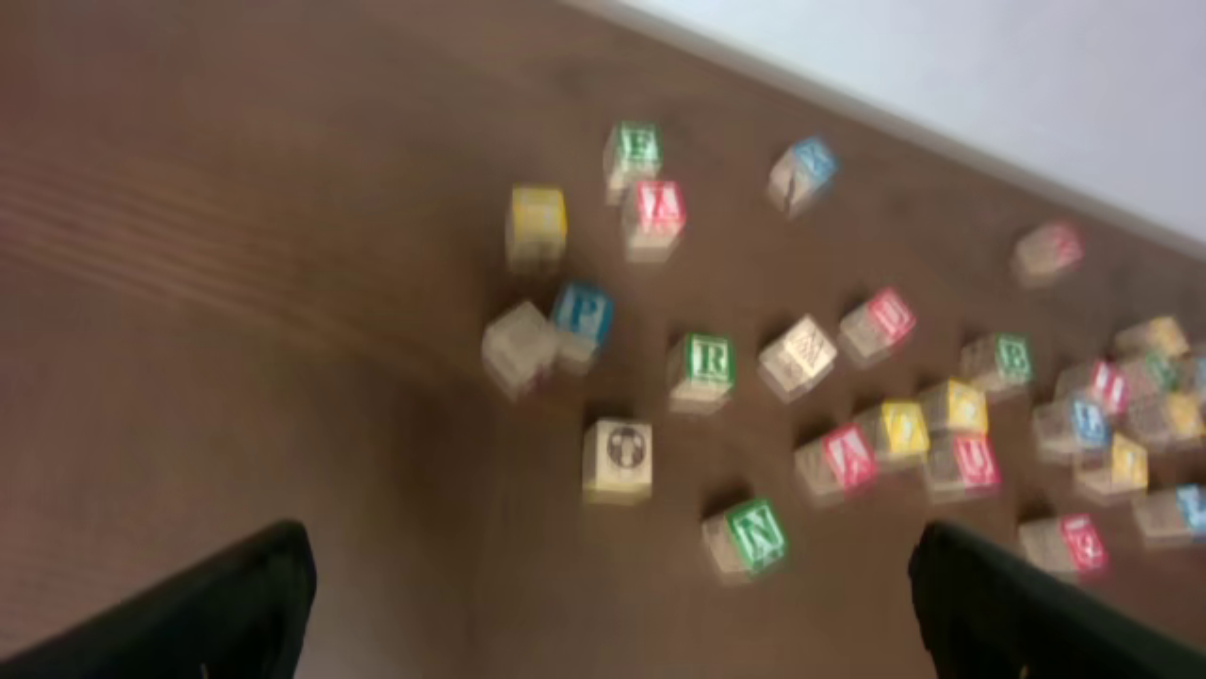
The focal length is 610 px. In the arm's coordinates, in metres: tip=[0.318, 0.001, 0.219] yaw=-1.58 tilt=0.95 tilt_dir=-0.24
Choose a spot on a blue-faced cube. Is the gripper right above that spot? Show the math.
Blue-faced cube: pixel (585, 310)
Where the gripper would land: (454, 611)
Gap right in the picture ≈ 0.049 m
Gap up in the picture ≈ 0.151 m
Picture right, in the arm's axes = (cos(yaw), sin(yaw)) = (cos(-1.58), sin(-1.58)) = (-0.009, -1.000)
Picture up, in the arm's axes = (-sin(yaw), cos(yaw)) = (1.000, -0.009)
Move = gap right * picture right + gap up * picture up = 0.049 * (-0.009, -1.000) + 0.151 * (1.000, -0.009) = (0.151, -0.050) m
Target = tip + move = (0.318, 0.001) + (0.151, -0.050) = (0.469, -0.049) m
Length of the move = sqrt(0.151^2 + (-0.050)^2) = 0.159 m
Lined up (within 0.02 m)? 0.159 >= 0.02, so no
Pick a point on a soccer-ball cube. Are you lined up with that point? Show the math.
Soccer-ball cube: pixel (521, 336)
Where the gripper would land: (454, 611)
Gap right in the picture ≈ 0.016 m
Gap up in the picture ≈ 0.131 m
Picture right, in the arm's axes = (cos(yaw), sin(yaw)) = (cos(-1.58), sin(-1.58)) = (-0.009, -1.000)
Picture up, in the arm's axes = (-sin(yaw), cos(yaw)) = (1.000, -0.009)
Move = gap right * picture right + gap up * picture up = 0.016 * (-0.009, -1.000) + 0.131 * (1.000, -0.009) = (0.131, -0.017) m
Target = tip + move = (0.318, 0.001) + (0.131, -0.017) = (0.449, -0.016) m
Length of the move = sqrt(0.131^2 + (-0.017)^2) = 0.132 m
Lined up (within 0.02 m)? 0.132 >= 0.02, so no
